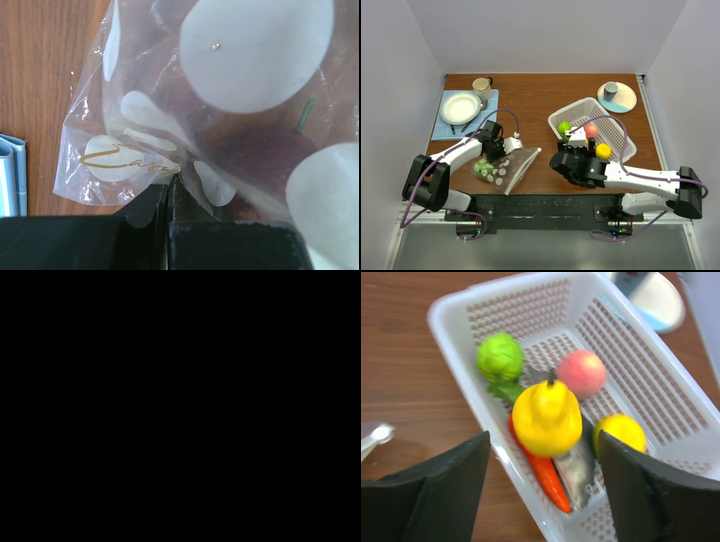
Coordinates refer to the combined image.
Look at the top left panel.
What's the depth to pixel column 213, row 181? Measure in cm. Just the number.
14.7
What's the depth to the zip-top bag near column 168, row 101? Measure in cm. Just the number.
13.1
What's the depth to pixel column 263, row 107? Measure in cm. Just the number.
12.7
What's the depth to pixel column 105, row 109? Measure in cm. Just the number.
13.7
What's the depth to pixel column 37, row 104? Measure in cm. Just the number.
14.3
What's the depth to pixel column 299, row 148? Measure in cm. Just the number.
13.5
